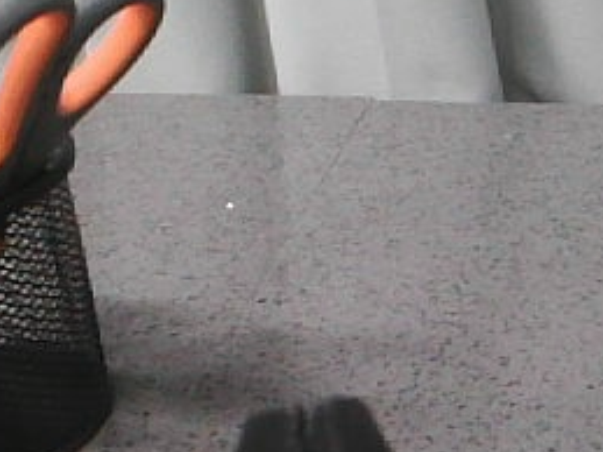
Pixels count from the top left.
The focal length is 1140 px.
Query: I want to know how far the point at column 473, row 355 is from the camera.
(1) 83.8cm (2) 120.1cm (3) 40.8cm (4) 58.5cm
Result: (3)
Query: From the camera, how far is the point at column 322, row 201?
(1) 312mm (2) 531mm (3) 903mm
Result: (2)
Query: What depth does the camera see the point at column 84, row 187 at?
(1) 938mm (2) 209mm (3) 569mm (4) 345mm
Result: (3)
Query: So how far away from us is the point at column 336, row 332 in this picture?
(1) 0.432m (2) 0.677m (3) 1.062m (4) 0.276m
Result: (1)
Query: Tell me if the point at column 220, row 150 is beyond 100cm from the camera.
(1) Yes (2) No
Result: (2)
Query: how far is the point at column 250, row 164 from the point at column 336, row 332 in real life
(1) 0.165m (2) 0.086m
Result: (1)
